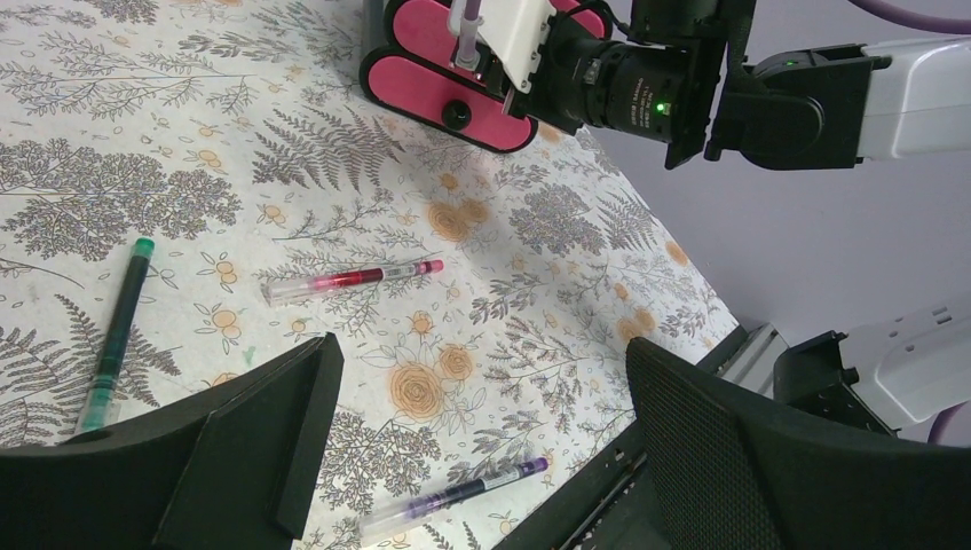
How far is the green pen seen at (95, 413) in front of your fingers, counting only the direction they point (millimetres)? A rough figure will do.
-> 15 millimeters
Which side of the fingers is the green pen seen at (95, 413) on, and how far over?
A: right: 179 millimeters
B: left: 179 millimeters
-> B
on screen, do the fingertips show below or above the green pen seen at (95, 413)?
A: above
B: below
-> A
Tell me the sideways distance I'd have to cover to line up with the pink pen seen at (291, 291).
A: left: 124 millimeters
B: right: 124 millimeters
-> A
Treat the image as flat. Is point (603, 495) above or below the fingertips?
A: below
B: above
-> A
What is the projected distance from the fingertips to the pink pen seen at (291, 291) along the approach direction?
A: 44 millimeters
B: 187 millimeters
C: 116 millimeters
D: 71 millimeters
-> C
